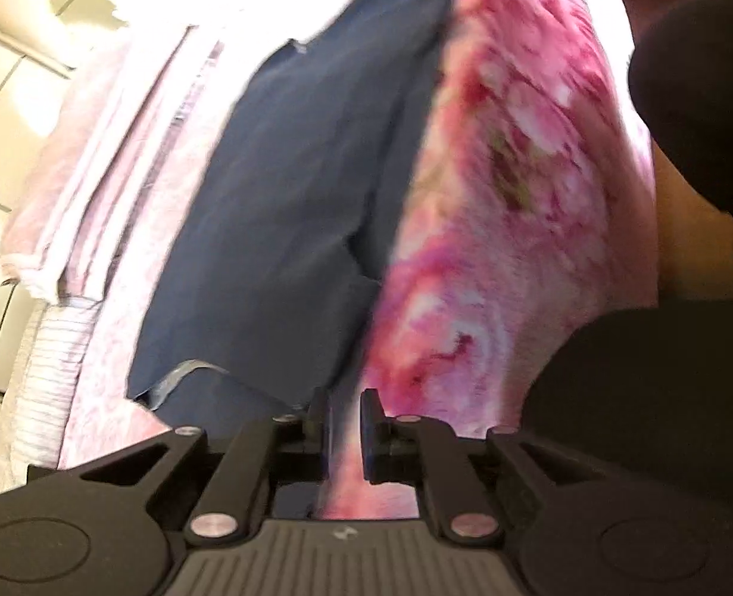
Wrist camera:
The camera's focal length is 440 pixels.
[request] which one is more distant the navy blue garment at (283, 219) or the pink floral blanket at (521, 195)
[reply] The navy blue garment is further away.
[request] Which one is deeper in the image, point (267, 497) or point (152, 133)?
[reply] Point (152, 133) is further.
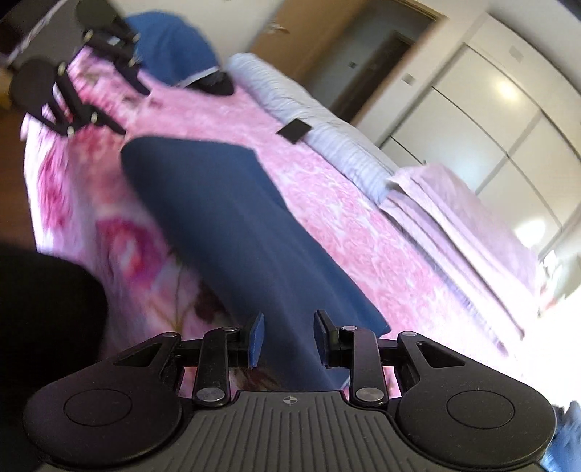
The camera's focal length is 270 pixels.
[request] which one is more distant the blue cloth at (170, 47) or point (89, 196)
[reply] The blue cloth at (170, 47) is further away.
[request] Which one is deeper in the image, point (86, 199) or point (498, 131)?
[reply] Point (498, 131) is further.
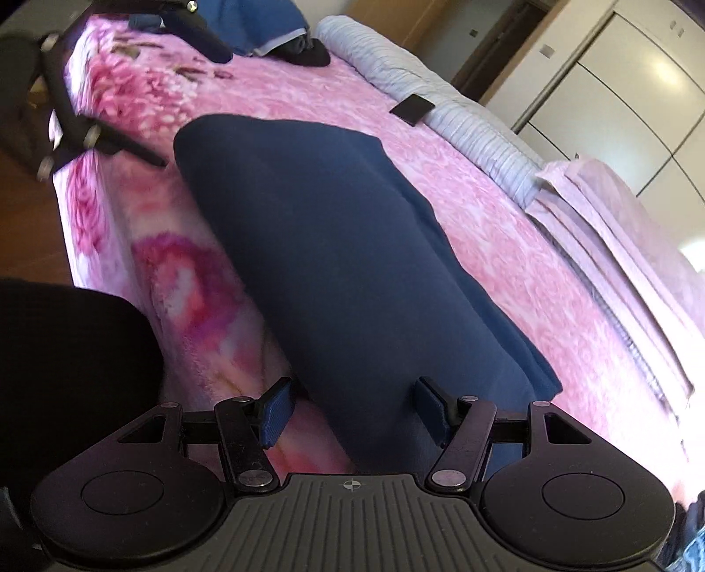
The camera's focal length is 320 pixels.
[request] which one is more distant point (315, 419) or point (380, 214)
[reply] Point (380, 214) is further away.
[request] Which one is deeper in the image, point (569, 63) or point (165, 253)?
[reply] Point (569, 63) is further.
